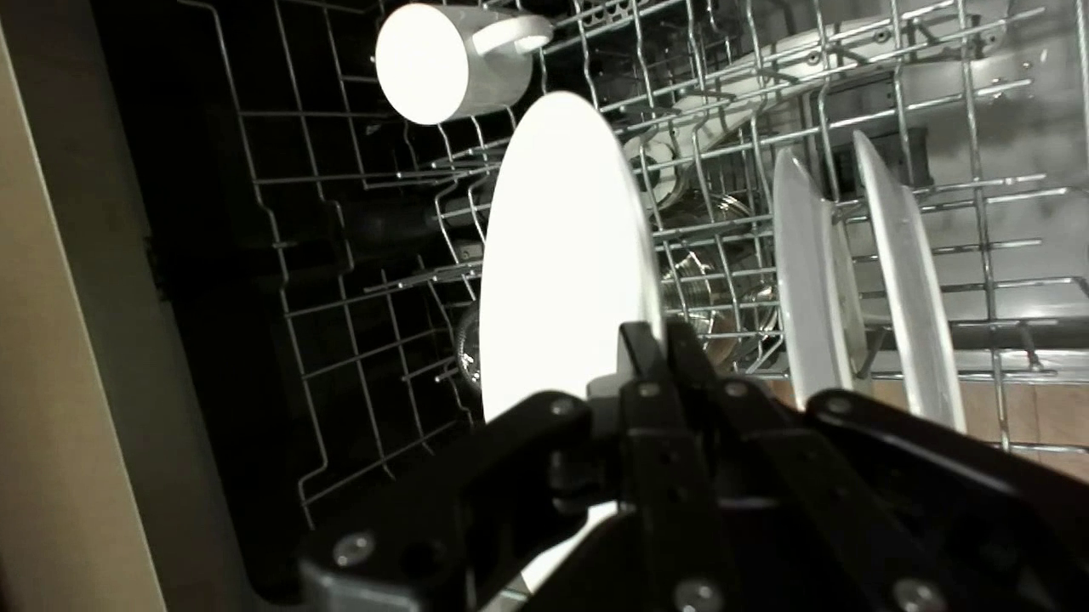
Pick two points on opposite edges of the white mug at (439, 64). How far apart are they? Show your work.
Actual size ≈ 12.2 cm
Endpoints: (374, 62), (533, 69)
Size in pixels = sqrt((533 - 374)^2 + (69 - 62)^2) = 159 px
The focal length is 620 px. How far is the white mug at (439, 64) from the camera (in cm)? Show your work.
Distance = focal length * actual size / size in pixels = 620 * 12.2 / 159 = 47.6 cm
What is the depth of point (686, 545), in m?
0.077
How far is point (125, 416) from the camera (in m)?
0.361
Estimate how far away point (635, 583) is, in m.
0.080
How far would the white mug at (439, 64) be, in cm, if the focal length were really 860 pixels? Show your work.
Distance = focal length * actual size / size in pixels = 860 * 12.2 / 159 = 66.0 cm
